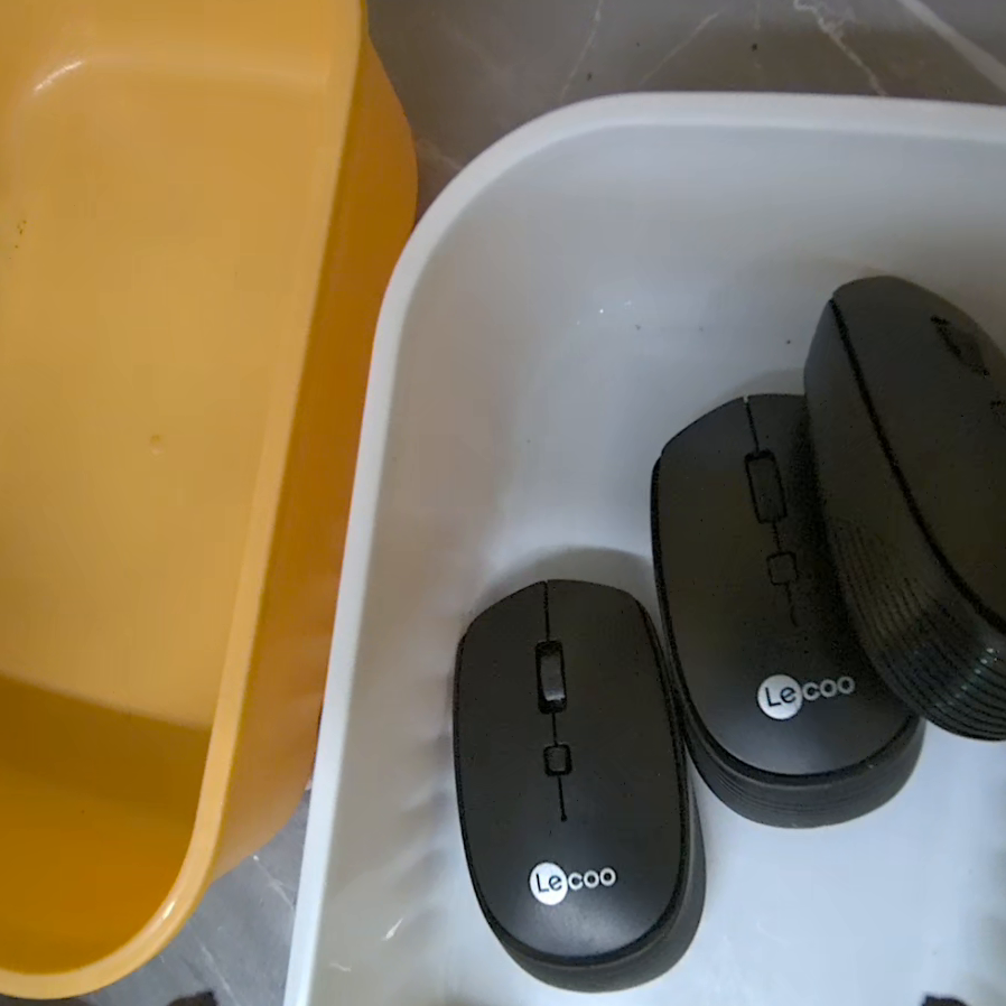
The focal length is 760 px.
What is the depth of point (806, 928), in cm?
19.8
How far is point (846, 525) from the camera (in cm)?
15.4
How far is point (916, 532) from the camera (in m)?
0.141
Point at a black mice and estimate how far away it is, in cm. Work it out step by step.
Location: (567, 752)
Edge pixels: (458, 808), (684, 765)
Apparent size = sqrt((684 - 458)^2 + (808 - 765)^2) = 230 px
Physical size ≈ 5.6 cm
Distance from the camera = focal length * physical size / apparent size = 760 * 5.6 / 230 = 18.5 cm
